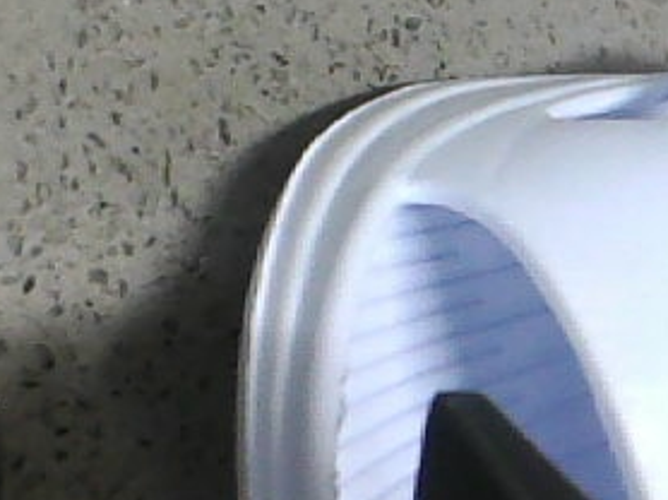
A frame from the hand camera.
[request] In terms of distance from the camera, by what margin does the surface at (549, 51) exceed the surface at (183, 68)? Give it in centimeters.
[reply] 5.7
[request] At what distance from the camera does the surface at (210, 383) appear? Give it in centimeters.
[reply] 17.2
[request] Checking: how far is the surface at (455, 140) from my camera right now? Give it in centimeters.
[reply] 17.9
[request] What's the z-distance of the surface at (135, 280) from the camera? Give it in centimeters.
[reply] 16.7
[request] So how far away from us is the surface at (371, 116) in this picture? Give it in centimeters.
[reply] 18.5
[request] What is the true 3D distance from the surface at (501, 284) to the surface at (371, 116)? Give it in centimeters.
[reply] 3.2
